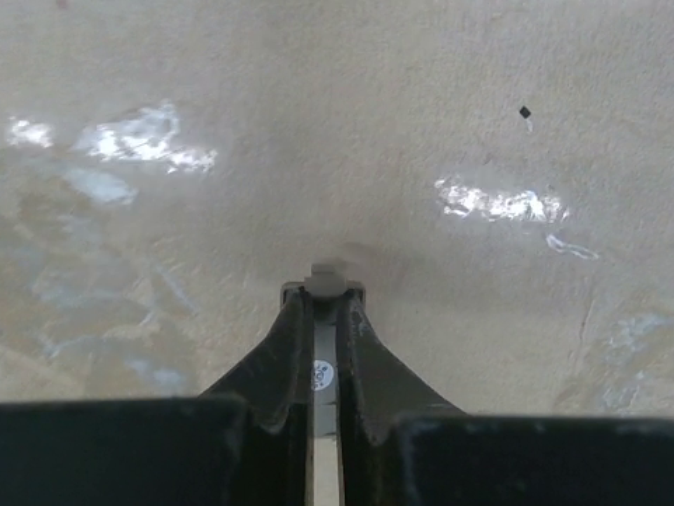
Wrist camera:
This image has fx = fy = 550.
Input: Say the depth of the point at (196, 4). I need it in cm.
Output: approximately 13.9 centimetres
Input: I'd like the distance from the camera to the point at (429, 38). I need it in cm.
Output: approximately 14.0 centimetres
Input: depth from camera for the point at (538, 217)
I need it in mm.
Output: approximately 161 millimetres
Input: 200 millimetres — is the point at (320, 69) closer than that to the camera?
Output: yes
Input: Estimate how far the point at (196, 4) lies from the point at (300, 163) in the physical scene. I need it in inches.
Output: approximately 1.9 inches
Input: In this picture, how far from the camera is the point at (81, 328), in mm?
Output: approximately 186 millimetres
